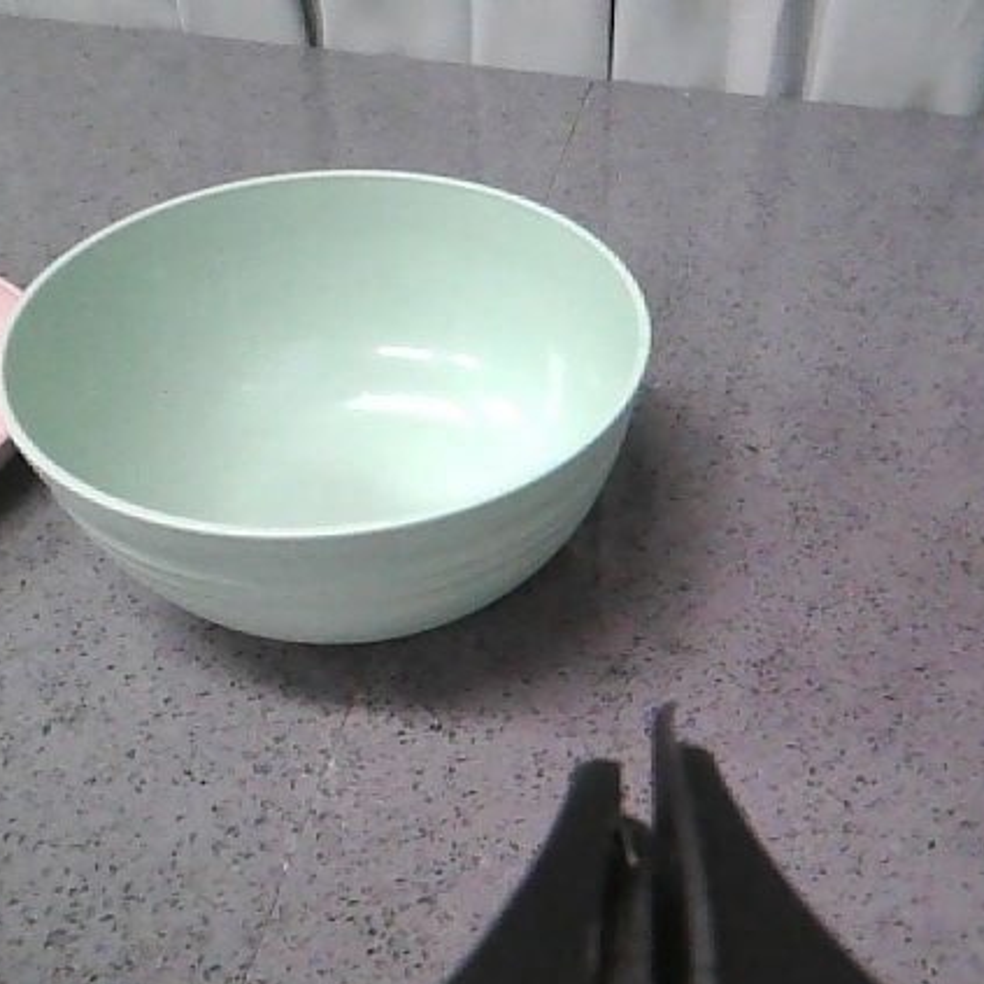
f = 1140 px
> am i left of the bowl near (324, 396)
Nope.
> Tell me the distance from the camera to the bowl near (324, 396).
About 453 mm.
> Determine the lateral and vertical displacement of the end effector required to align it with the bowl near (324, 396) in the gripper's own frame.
Left: 124 mm / down: 38 mm.
